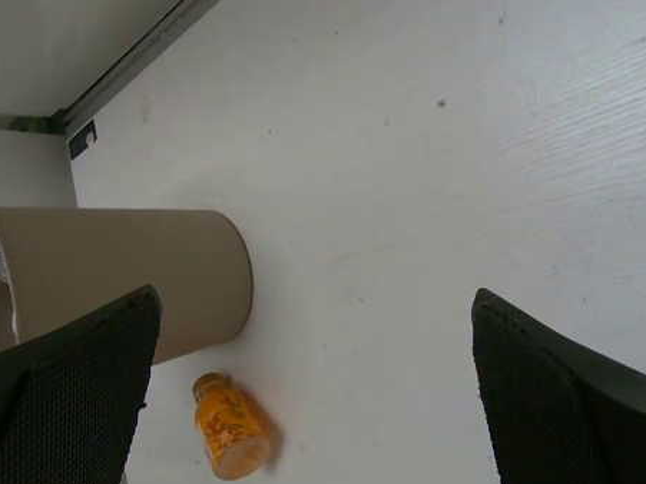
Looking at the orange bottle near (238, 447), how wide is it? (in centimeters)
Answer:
Best guess: 5.8 centimeters.
